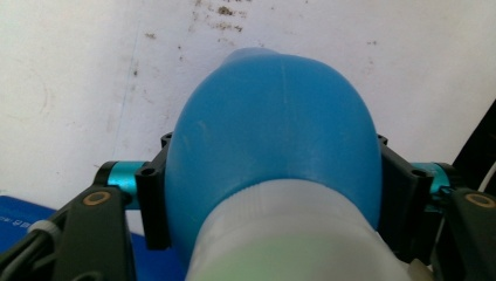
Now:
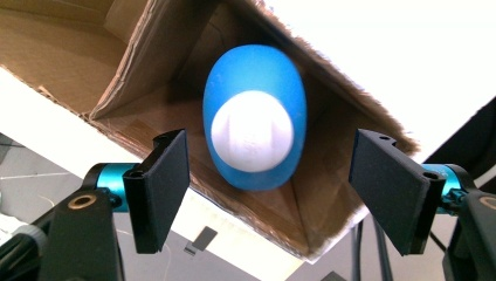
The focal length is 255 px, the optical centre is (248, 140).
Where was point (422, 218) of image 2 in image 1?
on the gripper
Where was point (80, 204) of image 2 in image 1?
on the gripper
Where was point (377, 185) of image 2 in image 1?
on the gripper
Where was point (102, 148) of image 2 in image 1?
out of view
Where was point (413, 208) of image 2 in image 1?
on the gripper
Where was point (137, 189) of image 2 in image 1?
on the gripper
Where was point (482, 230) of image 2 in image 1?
on the gripper
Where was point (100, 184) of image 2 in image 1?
on the gripper
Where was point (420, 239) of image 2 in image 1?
on the gripper
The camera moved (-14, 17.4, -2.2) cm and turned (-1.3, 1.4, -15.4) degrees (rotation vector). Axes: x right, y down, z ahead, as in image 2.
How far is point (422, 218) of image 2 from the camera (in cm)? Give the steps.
In image 1: it moves with the camera, so can't triangulate
Estimated depth ≈ 6.8 cm
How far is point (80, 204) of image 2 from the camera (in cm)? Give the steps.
In image 1: it moves with the camera, so can't triangulate
Estimated depth ≈ 6.7 cm
